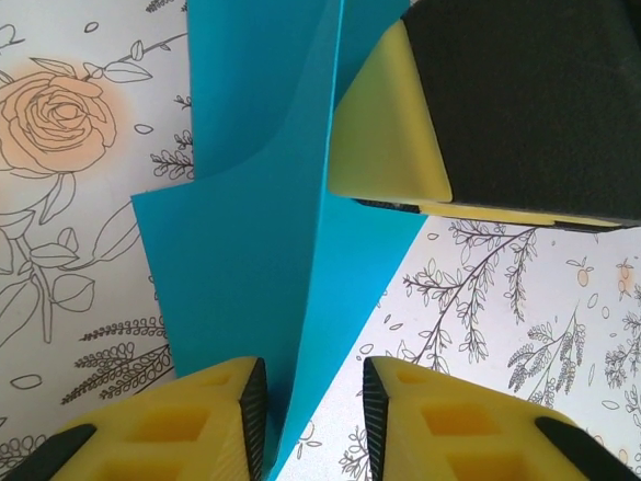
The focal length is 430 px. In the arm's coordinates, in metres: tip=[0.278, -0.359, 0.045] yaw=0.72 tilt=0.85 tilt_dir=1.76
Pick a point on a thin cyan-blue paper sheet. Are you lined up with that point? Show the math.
Thin cyan-blue paper sheet: pixel (273, 267)
Where the gripper would land, going straight down: (301, 372)
Gap right in the picture: about -0.008 m
Gap up in the picture: about 0.024 m
Picture right, in the arm's axes = (cos(yaw), sin(yaw)) = (cos(0.72), sin(0.72)) = (0.752, 0.659)
Picture up, in the arm's axes = (-sin(yaw), cos(yaw)) = (-0.659, 0.752)
Move = gap right * picture right + gap up * picture up = -0.008 * (0.752, 0.659) + 0.024 * (-0.659, 0.752) = (-0.022, 0.013) m
Goal = tip + move = (0.278, -0.359) + (-0.022, 0.013) = (0.256, -0.346) m
Length of the move = sqrt((-0.022)^2 + 0.013^2) = 0.026 m
Lined up (within 0.02 m)? 0.026 >= 0.02, so no
